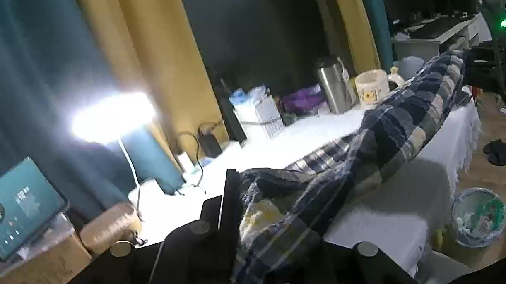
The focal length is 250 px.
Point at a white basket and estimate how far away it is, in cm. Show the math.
Pixel: (264, 114)
Endpoints: (253, 103), (266, 139)
Span in the image = sqrt((266 - 253)^2 + (139 - 103)^2) = 38 px
Actual span: about 11.4 cm
Distance = focal length * actual span / span in the image = 250 * 11.4 / 38 = 75.0 cm
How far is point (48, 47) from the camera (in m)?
0.420
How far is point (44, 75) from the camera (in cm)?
43.0
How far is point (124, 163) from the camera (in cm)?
57.9
